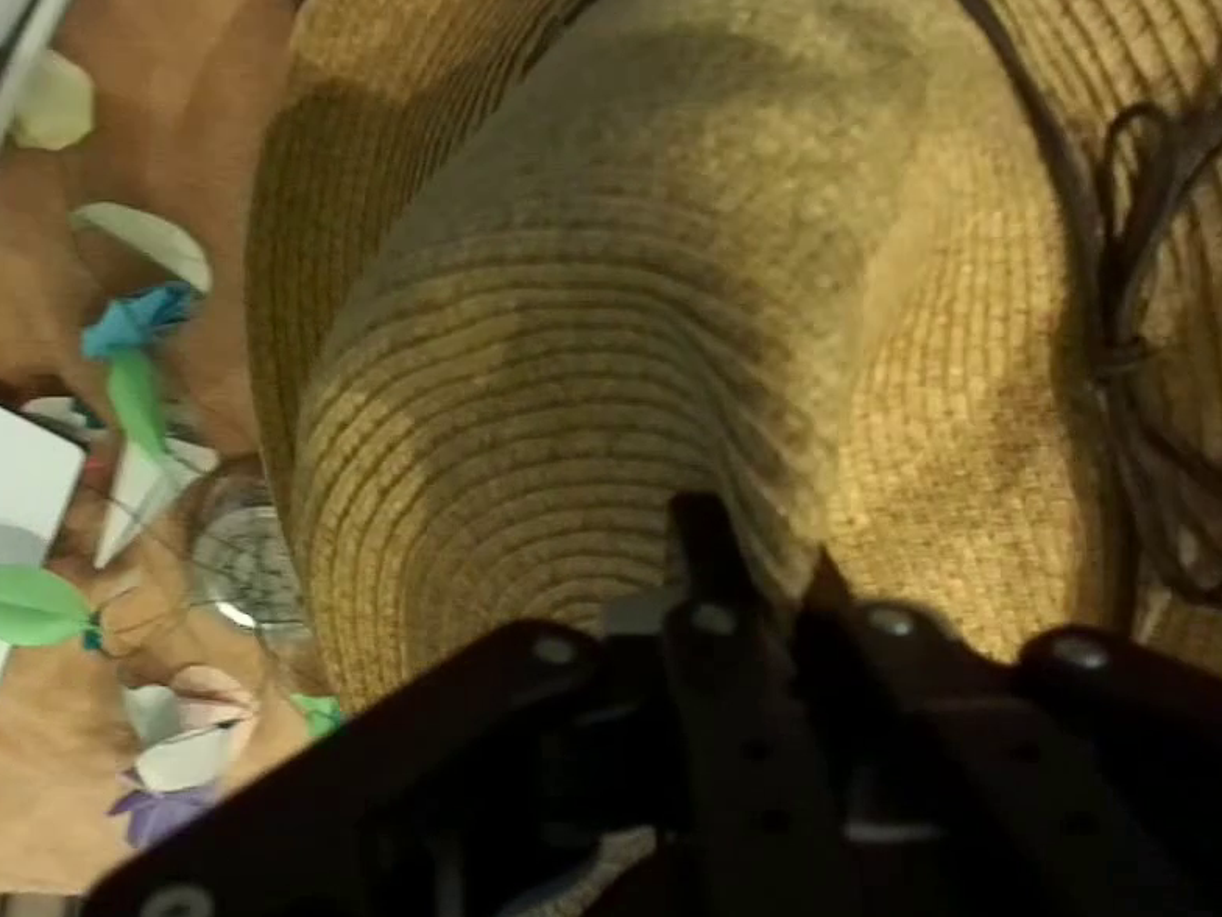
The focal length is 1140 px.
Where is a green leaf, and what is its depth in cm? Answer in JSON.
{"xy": [19, 602], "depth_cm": 53.0}
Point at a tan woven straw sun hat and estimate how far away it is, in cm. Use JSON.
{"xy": [711, 228], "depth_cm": 15.7}
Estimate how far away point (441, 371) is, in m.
0.175
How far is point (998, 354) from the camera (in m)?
0.232
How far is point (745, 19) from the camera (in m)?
0.190
